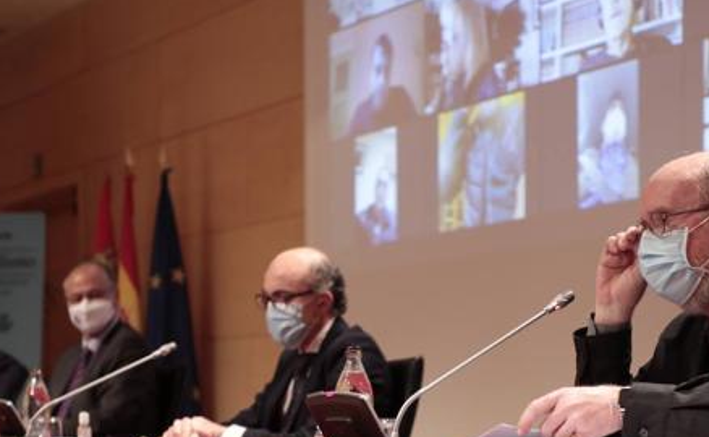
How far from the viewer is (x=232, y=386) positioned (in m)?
7.00

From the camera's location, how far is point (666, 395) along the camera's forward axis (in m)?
2.09

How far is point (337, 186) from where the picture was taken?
5.77 metres

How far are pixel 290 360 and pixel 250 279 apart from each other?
8.99 feet

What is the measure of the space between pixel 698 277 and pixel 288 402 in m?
1.71

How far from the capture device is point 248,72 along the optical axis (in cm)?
692

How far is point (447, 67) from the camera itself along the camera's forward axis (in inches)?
203

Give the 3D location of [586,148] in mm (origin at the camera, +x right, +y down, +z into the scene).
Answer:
(734, -222, 4502)

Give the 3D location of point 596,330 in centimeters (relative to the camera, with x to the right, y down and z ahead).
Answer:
(49, 23, 288)

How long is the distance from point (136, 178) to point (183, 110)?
59 cm

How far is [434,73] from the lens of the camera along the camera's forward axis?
521 centimetres

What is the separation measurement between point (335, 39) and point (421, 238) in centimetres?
106

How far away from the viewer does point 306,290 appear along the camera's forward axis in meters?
4.02

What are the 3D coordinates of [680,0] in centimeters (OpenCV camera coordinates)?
(96, -64, 419)

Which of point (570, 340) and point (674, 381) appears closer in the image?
point (674, 381)

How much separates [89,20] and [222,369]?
2416 mm

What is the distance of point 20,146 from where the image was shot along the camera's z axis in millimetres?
9093

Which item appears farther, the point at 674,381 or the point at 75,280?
the point at 75,280

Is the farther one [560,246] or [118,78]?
[118,78]

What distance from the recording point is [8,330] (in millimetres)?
8019

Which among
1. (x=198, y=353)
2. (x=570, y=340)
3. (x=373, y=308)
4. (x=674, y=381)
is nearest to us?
(x=674, y=381)

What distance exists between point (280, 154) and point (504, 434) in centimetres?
463

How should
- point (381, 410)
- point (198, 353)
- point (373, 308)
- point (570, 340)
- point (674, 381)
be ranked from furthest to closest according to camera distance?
1. point (198, 353)
2. point (373, 308)
3. point (570, 340)
4. point (381, 410)
5. point (674, 381)
